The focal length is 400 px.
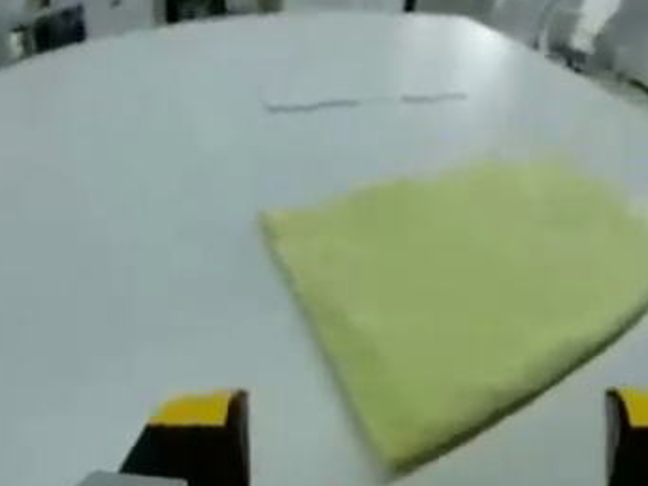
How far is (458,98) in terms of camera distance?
55.5 centimetres

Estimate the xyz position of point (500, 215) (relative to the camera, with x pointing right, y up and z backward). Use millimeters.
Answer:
(160, 25, -343)

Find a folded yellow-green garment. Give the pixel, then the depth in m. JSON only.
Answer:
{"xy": [466, 291], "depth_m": 0.280}

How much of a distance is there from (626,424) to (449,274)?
224mm

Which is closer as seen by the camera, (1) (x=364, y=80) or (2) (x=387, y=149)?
(2) (x=387, y=149)

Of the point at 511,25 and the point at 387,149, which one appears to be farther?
the point at 511,25

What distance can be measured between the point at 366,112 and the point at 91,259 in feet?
1.212

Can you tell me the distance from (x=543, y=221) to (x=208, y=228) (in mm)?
305

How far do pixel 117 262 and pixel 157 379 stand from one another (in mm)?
115

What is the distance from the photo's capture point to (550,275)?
0.949 ft

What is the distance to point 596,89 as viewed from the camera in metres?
0.710

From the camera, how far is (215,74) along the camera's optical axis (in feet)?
1.969

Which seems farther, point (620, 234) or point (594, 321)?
point (620, 234)

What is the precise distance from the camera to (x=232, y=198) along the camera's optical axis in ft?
1.177

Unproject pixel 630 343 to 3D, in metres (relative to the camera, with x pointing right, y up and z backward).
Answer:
(0.227, -0.081, -0.234)

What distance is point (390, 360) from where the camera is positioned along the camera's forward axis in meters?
0.239

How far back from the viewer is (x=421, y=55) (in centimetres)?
71.5

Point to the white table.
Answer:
(32,255)

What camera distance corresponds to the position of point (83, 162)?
0.408 meters
